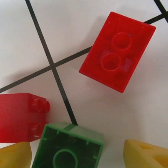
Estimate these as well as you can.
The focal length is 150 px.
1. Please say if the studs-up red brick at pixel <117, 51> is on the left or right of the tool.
right
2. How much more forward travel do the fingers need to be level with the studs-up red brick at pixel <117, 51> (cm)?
about 3.4 cm
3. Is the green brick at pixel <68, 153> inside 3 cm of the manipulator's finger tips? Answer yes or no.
yes
